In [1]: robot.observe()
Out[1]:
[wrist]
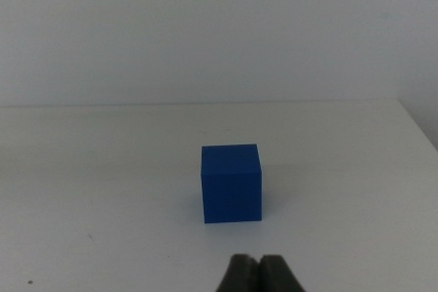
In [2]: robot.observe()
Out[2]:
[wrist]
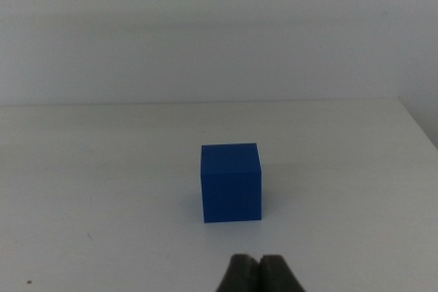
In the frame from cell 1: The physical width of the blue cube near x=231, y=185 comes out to 4.9 cm.
